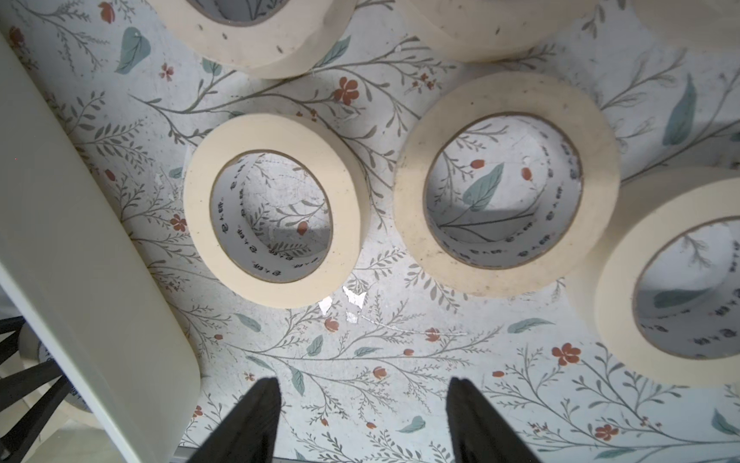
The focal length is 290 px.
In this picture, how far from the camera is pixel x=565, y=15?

about 0.130 m

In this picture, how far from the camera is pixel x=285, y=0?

about 0.142 m

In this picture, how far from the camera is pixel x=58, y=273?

about 0.172 m

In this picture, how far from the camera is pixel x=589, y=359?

about 0.218 m

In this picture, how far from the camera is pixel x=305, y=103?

about 0.191 m

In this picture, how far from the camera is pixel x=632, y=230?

about 0.156 m

